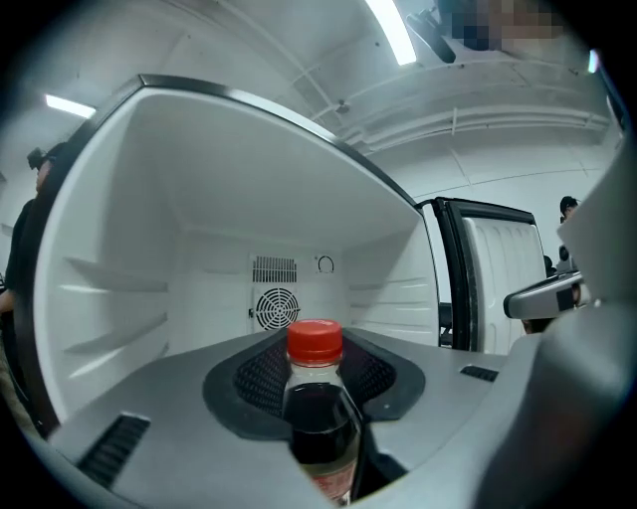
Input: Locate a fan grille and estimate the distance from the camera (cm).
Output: (277, 308), 25.5 cm
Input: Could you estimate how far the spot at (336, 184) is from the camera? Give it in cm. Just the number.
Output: 14.9
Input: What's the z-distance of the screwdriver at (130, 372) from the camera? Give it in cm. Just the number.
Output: no screwdriver in this image
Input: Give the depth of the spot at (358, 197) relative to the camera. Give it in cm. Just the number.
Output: 17.2
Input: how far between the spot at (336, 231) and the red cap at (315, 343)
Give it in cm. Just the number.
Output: 21.1
